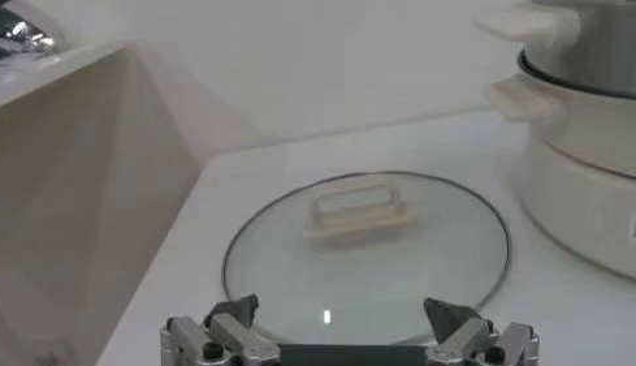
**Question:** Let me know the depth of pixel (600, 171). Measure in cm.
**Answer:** 30.8 centimetres

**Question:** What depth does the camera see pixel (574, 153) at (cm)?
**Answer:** 32.1 centimetres

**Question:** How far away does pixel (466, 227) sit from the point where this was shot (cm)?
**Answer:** 41.8 centimetres

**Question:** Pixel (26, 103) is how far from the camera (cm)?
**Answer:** 68.8 centimetres

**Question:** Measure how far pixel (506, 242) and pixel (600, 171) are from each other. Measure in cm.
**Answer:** 10.7 centimetres

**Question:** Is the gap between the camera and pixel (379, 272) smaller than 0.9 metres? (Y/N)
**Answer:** Y

